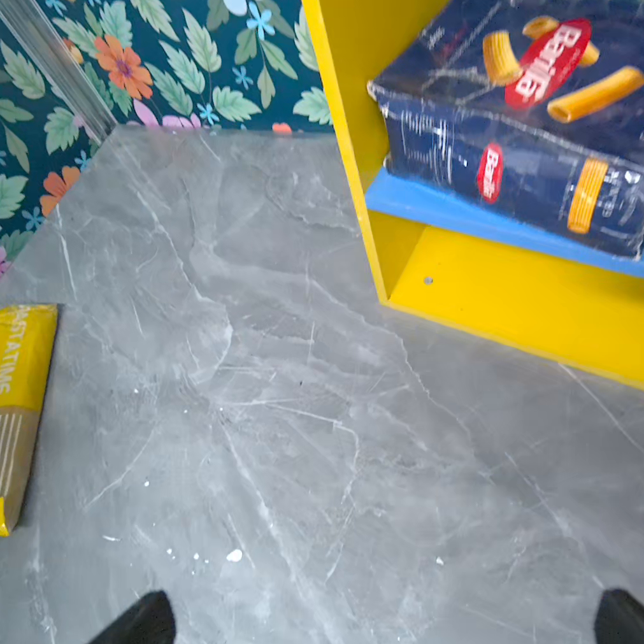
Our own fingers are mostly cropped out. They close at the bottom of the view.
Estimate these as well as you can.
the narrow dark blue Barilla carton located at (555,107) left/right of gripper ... right
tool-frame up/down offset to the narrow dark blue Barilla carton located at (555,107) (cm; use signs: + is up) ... 10.1
